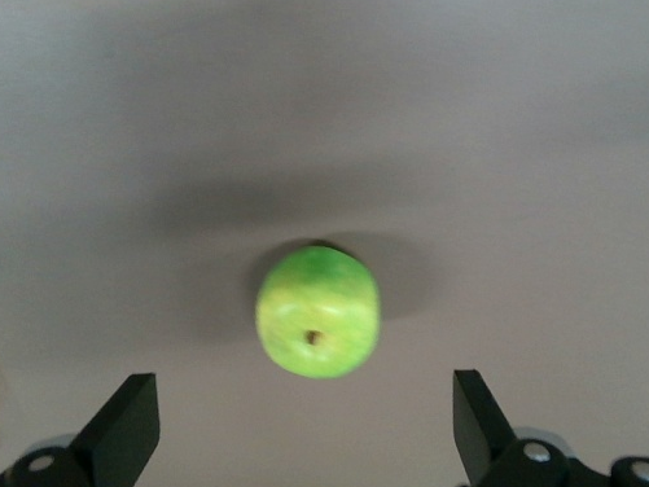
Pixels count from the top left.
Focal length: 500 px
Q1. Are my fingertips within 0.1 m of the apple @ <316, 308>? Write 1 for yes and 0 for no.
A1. 0

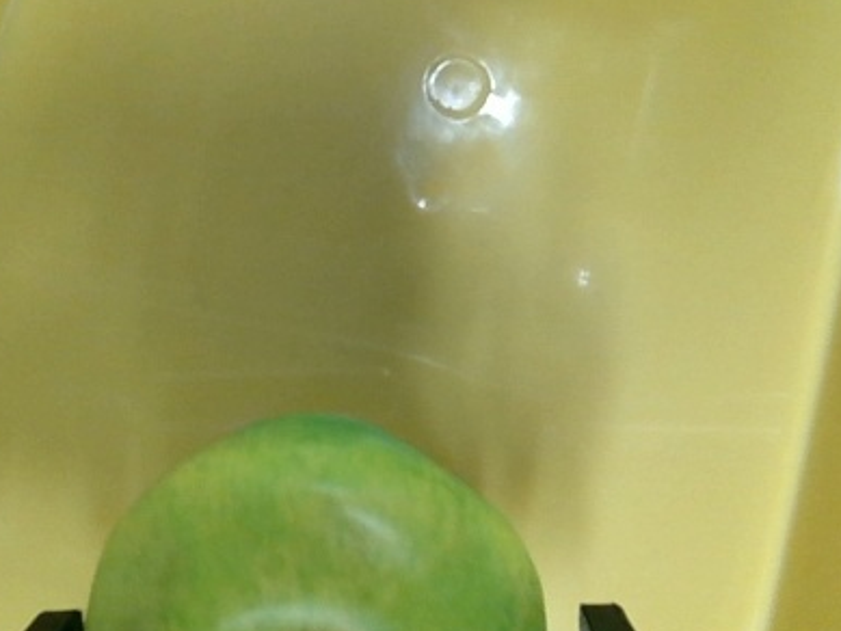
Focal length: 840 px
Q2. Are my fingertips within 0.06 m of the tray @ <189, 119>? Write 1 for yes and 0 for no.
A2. 0

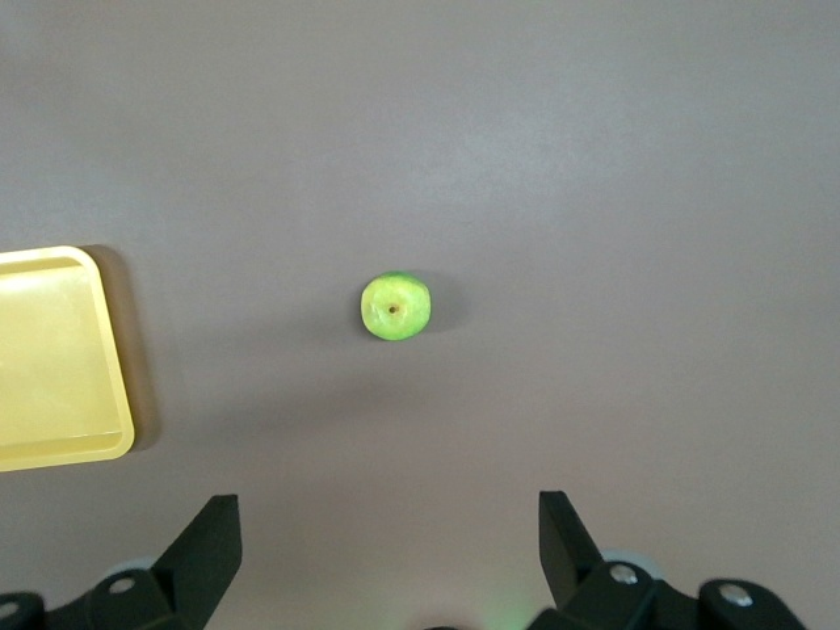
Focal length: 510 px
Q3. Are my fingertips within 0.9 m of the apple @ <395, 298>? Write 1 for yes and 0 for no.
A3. 1

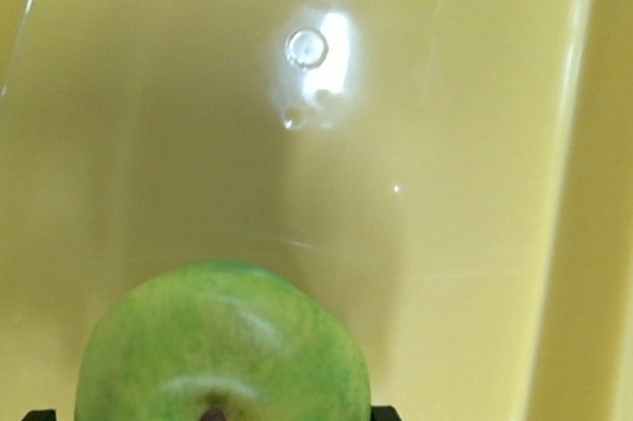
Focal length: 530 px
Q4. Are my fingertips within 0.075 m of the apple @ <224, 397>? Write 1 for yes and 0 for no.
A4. 1

